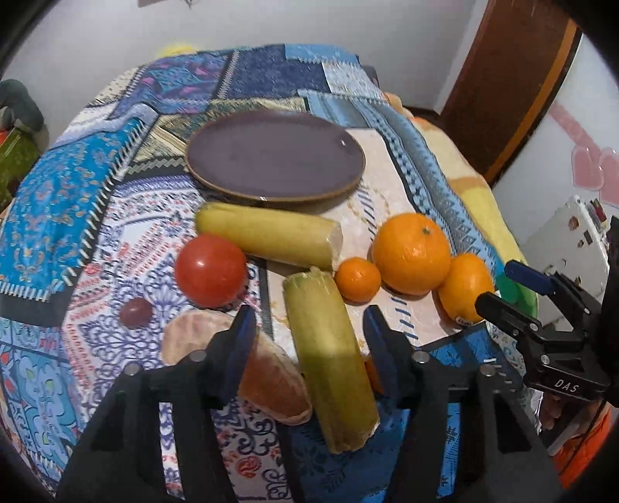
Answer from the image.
(1) Measure the straight-line distance from point 486,145 to point 372,135. Report lengths in cm. Just the number.
Solution: 184.3
(2) For this image, determine the depth of point 372,135. Report lengths in cm. Just the number.
Solution: 30.3
(3) Is point 495,278 more remote from the camera than point 389,421? (Y/N)
Solution: Y
(4) the depth at point 151,163 in cm? Just the number.
Solution: 21.3
(5) So how far away from us is point 471,154 in this picture in cm? Just the number.
Solution: 155.9
